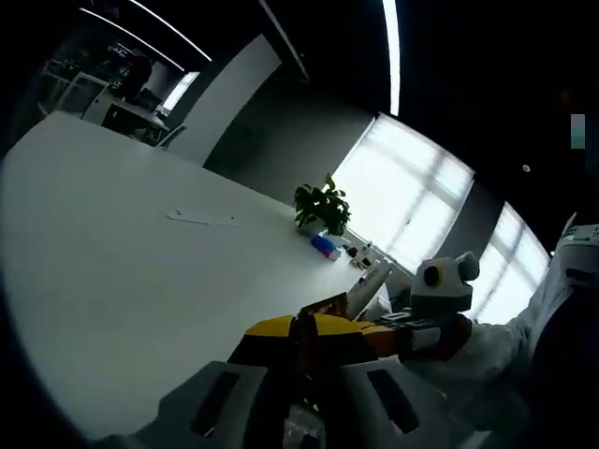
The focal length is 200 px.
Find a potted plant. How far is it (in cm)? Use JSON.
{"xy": [321, 208], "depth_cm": 109.6}
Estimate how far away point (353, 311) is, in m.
0.26
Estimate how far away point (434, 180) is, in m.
2.24
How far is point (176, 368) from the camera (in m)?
0.12
